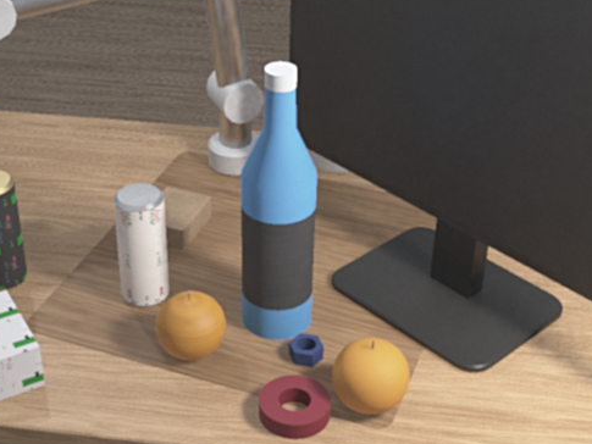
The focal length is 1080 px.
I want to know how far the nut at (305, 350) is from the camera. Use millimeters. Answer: ~1115 millimeters
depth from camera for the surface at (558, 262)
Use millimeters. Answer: ~1074 millimeters
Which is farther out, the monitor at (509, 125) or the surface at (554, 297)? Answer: the surface at (554, 297)
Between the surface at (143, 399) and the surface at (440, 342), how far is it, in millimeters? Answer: ~316 millimeters
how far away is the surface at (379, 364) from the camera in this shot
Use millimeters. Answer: ~1028 millimeters
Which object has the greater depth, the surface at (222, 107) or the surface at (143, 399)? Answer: the surface at (222, 107)
